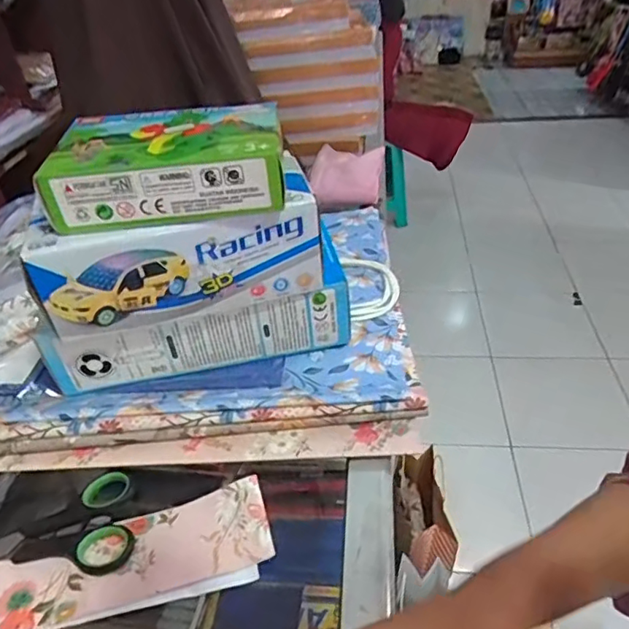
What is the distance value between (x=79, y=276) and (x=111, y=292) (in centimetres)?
2.3

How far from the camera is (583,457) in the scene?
168.1cm

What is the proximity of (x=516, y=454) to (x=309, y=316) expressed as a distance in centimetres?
146.3

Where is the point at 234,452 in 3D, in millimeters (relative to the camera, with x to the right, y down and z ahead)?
(-56, 97, 390)

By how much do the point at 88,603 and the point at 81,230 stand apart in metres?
0.225

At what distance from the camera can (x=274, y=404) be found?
39.8 cm

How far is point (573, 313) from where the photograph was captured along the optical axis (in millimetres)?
2543

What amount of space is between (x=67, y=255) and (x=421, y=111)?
215.3 centimetres

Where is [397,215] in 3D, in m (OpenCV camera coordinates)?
(0.360, -0.430, 2.408)

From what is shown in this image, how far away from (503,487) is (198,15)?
159.3cm

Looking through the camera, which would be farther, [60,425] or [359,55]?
[359,55]

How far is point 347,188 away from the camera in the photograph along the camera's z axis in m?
0.637

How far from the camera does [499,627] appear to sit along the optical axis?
0.240 m

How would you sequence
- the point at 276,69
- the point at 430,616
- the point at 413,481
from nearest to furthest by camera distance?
the point at 430,616, the point at 276,69, the point at 413,481

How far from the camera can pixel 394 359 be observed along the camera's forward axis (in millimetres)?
450

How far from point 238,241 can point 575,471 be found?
1.668 meters

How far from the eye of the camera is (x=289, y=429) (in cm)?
40.2

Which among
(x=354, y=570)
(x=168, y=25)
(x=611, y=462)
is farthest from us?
(x=611, y=462)

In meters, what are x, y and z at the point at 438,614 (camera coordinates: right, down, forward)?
(0.054, 0.131, 0.242)

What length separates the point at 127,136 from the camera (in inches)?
14.20

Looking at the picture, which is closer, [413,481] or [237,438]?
[237,438]

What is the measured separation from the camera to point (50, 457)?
0.406 meters

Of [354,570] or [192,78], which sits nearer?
[354,570]
